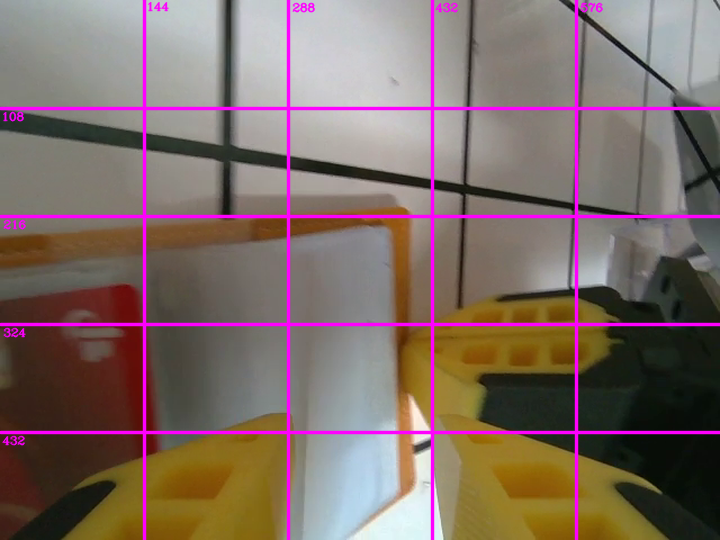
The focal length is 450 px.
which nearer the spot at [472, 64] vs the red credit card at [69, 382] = The red credit card at [69, 382]
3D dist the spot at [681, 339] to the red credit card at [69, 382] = 144 mm
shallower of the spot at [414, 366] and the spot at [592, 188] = The spot at [414, 366]
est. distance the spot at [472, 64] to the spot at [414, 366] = 120 mm
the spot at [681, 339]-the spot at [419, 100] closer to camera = The spot at [681, 339]
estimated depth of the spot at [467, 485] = 68 mm
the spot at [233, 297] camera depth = 106 mm
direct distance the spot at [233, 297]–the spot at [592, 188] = 228 mm
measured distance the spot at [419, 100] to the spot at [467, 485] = 128 mm
